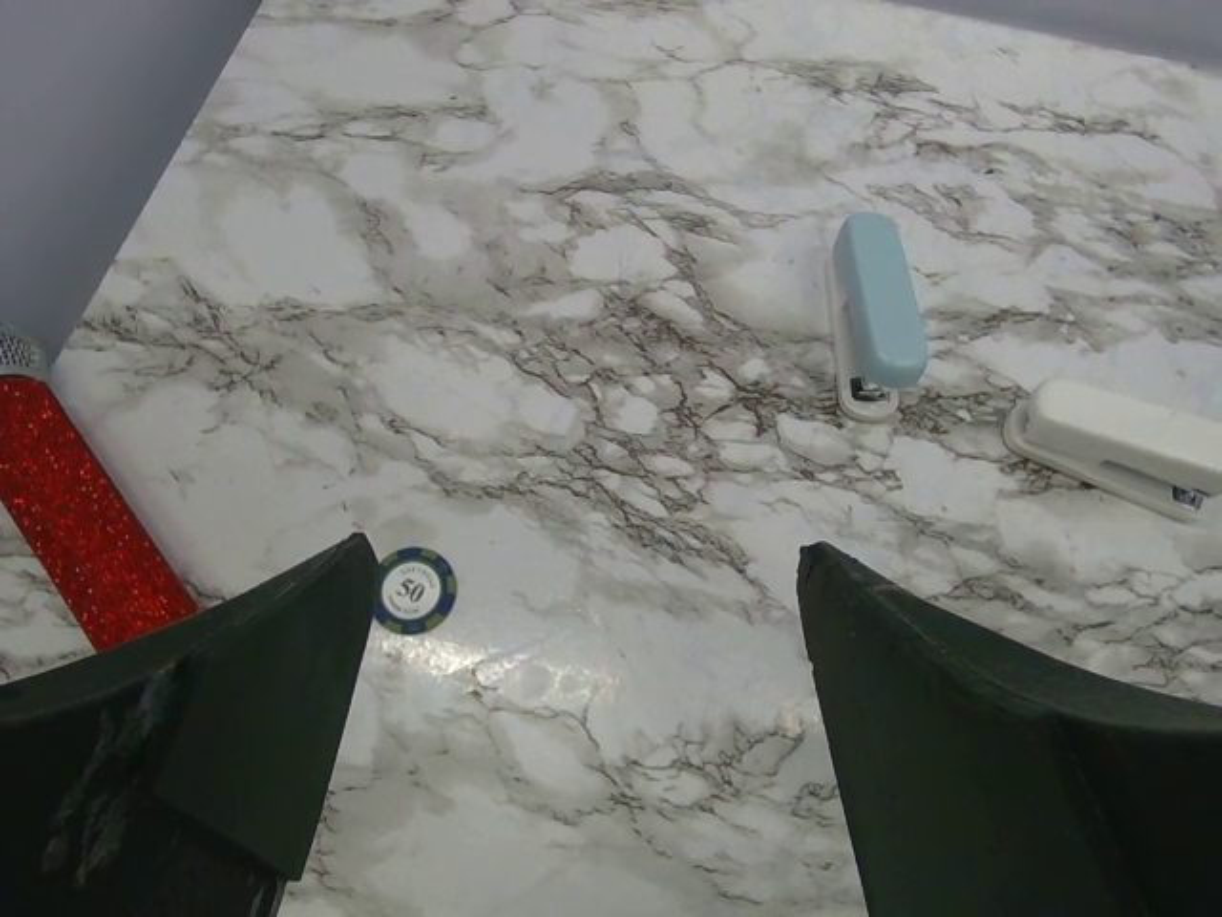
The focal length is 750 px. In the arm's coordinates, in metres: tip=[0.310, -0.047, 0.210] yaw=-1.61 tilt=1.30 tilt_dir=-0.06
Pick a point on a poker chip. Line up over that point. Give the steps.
Poker chip: pixel (417, 587)
Where the gripper would land: (572, 693)
Gap right in the image ≈ -0.072 m
Gap up in the image ≈ 0.045 m
Image right, in the arm's axes = (cos(yaw), sin(yaw)) = (cos(-1.61), sin(-1.61)) = (-0.039, -0.999)
Image up, in the arm's axes = (-sin(yaw), cos(yaw)) = (0.999, -0.039)
Move = gap right * image right + gap up * image up = -0.072 * (-0.039, -0.999) + 0.045 * (0.999, -0.039) = (0.048, 0.070) m
New position = tip + move = (0.310, -0.047) + (0.048, 0.070) = (0.358, 0.023) m
Distance to move = sqrt(0.048^2 + 0.070^2) = 0.085 m
Lined up to begin with (within 0.02 m)? 0.085 >= 0.02, so no
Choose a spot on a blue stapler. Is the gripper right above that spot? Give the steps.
Blue stapler: pixel (881, 342)
Where the gripper would land: (572, 693)
Gap right in the image ≈ 0.138 m
Gap up in the image ≈ 0.150 m
Image right, in the arm's axes = (cos(yaw), sin(yaw)) = (cos(-1.61), sin(-1.61)) = (-0.039, -0.999)
Image up, in the arm's axes = (-sin(yaw), cos(yaw)) = (0.999, -0.039)
Move = gap right * image right + gap up * image up = 0.138 * (-0.039, -0.999) + 0.150 * (0.999, -0.039) = (0.144, -0.144) m
New position = tip + move = (0.310, -0.047) + (0.144, -0.144) = (0.454, -0.191) m
Distance to move = sqrt(0.144^2 + (-0.144)^2) = 0.204 m
Lined up (within 0.02 m)? 0.204 >= 0.02, so no
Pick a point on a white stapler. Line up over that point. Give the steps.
White stapler: pixel (1152, 453)
Where the gripper would land: (572, 693)
Gap right in the image ≈ 0.260 m
Gap up in the image ≈ 0.099 m
Image right, in the arm's axes = (cos(yaw), sin(yaw)) = (cos(-1.61), sin(-1.61)) = (-0.039, -0.999)
Image up, in the arm's axes = (-sin(yaw), cos(yaw)) = (0.999, -0.039)
Move = gap right * image right + gap up * image up = 0.260 * (-0.039, -0.999) + 0.099 * (0.999, -0.039) = (0.089, -0.264) m
New position = tip + move = (0.310, -0.047) + (0.089, -0.264) = (0.399, -0.311) m
Distance to move = sqrt(0.089^2 + (-0.264)^2) = 0.279 m
Lined up to begin with (within 0.02 m)? 0.279 >= 0.02, so no
